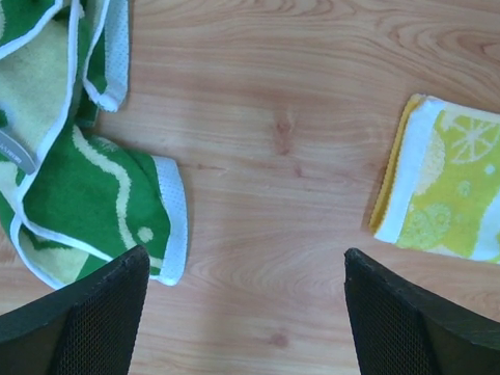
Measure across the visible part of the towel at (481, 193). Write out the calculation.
True size ≈ 11.7 cm
Endpoints: (470, 259), (496, 115)
Size in pixels = √((496 − 470)² + (259 − 115)²) = 146 px
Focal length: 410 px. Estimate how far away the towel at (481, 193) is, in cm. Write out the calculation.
Depth = focal length × true size / size in pixels = 410 × 11.7 / 146 = 32.9 cm
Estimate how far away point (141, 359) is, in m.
0.331
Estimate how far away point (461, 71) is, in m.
0.316
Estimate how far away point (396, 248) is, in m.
0.336
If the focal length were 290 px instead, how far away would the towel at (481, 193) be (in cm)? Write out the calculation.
Depth = focal length × true size / size in pixels = 290 × 11.7 / 146 = 23.2 cm
